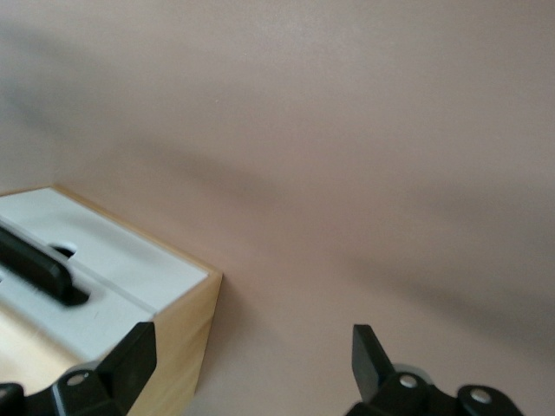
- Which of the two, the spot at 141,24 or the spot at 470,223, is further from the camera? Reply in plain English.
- Between the spot at 141,24 and the spot at 470,223, the greater distance from the camera belongs to the spot at 141,24.
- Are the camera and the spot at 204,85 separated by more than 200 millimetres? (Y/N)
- Y
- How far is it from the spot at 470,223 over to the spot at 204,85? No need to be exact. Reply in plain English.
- Straight-line distance, the spot at 470,223 to the spot at 204,85: 311 millimetres.
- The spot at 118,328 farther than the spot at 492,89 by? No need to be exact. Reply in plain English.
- With the spot at 492,89 set to zero depth, the spot at 118,328 sits at 48 millimetres.
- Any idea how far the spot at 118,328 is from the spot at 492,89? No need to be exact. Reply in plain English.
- The vector from the spot at 118,328 to the spot at 492,89 has a length of 397 millimetres.
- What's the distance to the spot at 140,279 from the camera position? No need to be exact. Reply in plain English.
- In this image, the depth of the spot at 140,279 is roughly 394 millimetres.
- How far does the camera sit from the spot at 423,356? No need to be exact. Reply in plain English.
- In this image, the depth of the spot at 423,356 is roughly 363 millimetres.
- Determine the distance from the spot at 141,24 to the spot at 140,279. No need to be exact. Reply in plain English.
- A string stretched from the spot at 141,24 to the spot at 140,279 would measure 300 millimetres.
